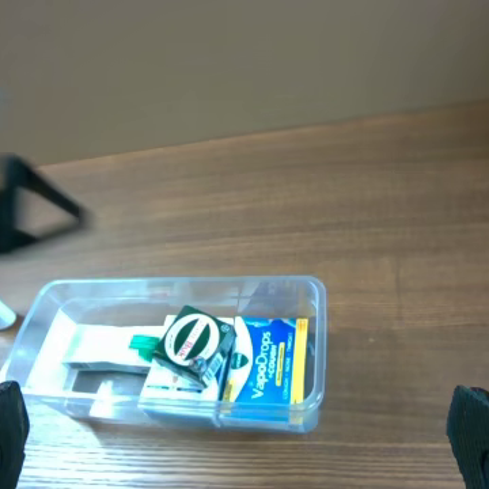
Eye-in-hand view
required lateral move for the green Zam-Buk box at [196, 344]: left
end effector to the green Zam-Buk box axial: 28 centimeters
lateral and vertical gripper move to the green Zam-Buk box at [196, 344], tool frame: 5 centimeters to the left, 20 centimeters down
